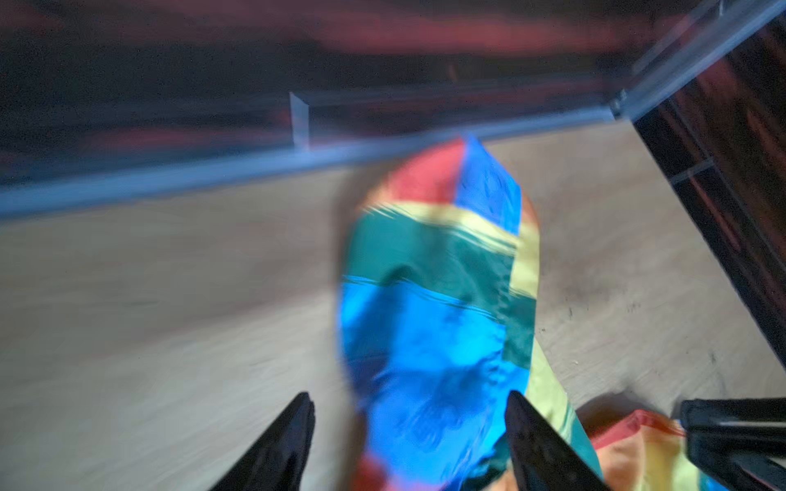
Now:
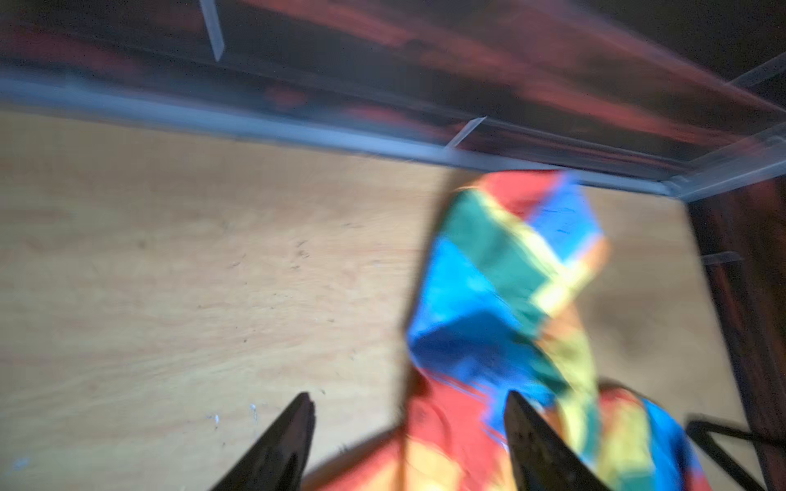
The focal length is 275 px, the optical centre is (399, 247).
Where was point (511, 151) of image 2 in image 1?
[378, 125]
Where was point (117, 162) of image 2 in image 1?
out of view
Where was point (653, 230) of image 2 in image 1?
[604, 165]
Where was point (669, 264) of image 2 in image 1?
[634, 199]
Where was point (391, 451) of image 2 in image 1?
out of view
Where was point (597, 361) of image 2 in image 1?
[567, 359]
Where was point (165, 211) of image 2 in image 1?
out of view
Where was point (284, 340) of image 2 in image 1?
out of view
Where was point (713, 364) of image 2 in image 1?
[717, 301]
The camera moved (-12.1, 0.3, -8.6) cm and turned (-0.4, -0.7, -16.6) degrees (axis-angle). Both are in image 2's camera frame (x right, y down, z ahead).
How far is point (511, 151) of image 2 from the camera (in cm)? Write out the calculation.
In image 1: (378, 125)
Lens distortion: small
Corrected for the turn = (378, 125) rotated by (0.4, 0.7, 16.6) degrees = (417, 122)
Shift in x = 417 - 511 = -94 px
Pixels from centre = 417 - 399 = 18 px
Depth = (focal length * move right - pixels from centre * move ahead) / shift = (275 * (-12.1) - 18 * (-8.6)) / (-94) = (-3327.5 - (-154.8)) / (-94) = -3172.7 / (-94) = 33.8 cm
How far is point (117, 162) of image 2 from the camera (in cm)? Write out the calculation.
In image 1: out of view, so can't triangulate
Depth by eye ~ 19.5 cm
